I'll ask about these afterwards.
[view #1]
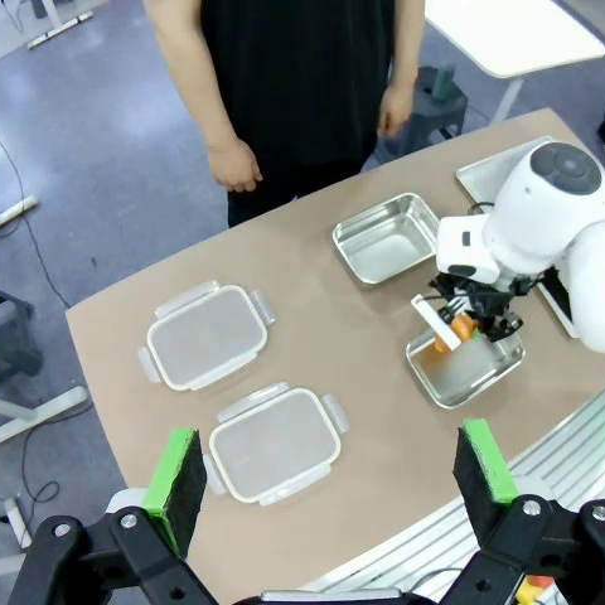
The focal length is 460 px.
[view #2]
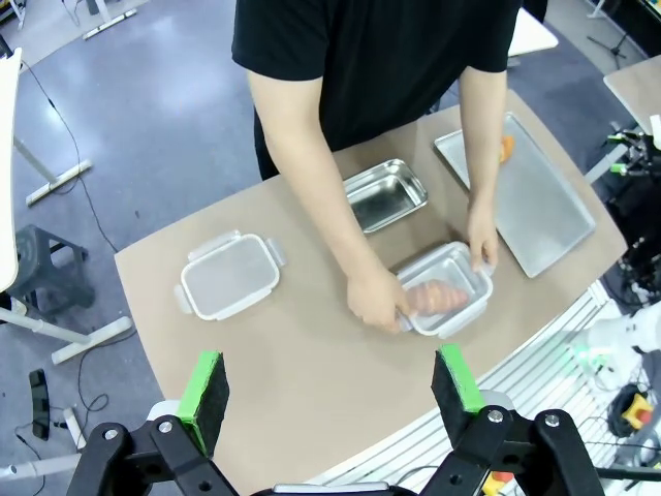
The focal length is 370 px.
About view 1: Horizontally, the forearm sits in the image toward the right.
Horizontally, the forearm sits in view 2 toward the right.
